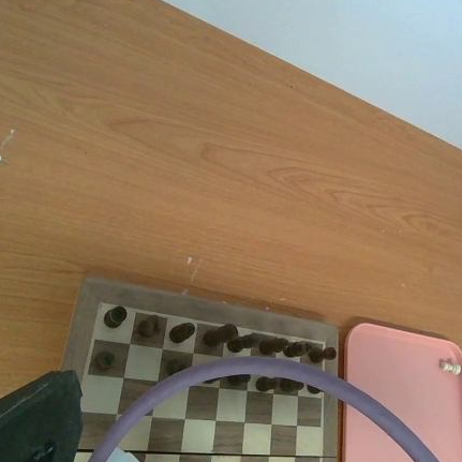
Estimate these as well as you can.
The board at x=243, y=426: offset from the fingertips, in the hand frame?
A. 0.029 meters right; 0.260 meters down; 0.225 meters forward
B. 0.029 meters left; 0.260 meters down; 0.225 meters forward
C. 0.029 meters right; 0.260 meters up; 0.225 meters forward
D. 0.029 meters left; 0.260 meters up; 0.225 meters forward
B

